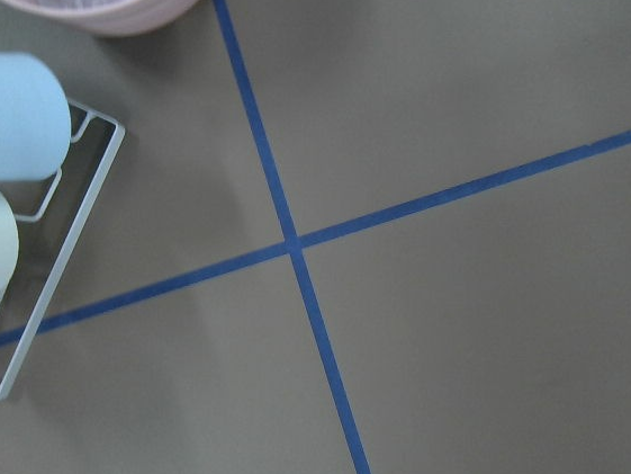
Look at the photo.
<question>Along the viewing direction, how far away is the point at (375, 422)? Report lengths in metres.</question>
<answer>Around 0.385 m.</answer>
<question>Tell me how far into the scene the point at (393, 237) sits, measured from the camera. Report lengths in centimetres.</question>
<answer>39.5 cm or so.</answer>
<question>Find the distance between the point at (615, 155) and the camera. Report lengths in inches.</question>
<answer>About 15.4 in.</answer>
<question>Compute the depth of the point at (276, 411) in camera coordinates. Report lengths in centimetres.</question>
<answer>I'd say 38.9 cm.</answer>
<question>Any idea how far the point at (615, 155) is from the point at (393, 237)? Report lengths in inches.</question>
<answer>Around 7.0 in, point to point.</answer>
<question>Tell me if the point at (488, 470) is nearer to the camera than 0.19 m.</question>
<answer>no</answer>
